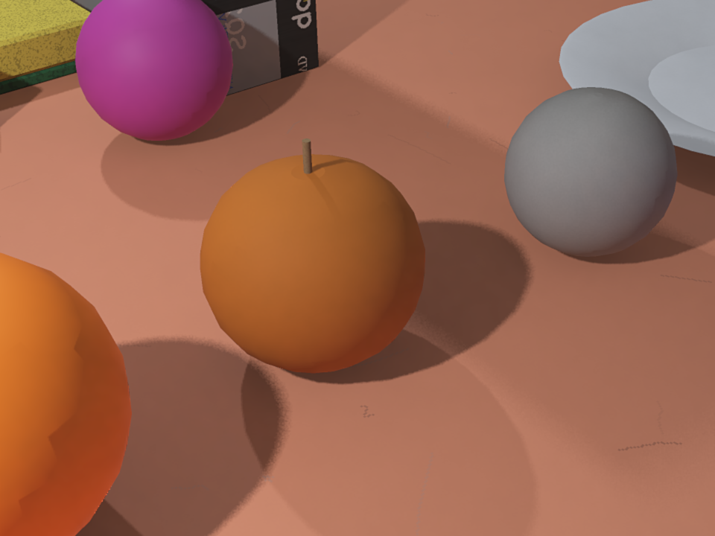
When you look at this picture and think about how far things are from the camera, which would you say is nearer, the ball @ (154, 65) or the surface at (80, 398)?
the surface at (80, 398)

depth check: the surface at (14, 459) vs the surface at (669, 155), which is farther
the surface at (669, 155)

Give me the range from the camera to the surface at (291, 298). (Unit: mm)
approx. 286 millimetres

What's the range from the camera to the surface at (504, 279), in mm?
approx. 363 millimetres

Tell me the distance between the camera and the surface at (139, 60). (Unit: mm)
approx. 413 millimetres

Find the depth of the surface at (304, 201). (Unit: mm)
approx. 290 millimetres

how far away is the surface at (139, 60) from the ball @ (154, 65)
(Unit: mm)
approx. 6 millimetres

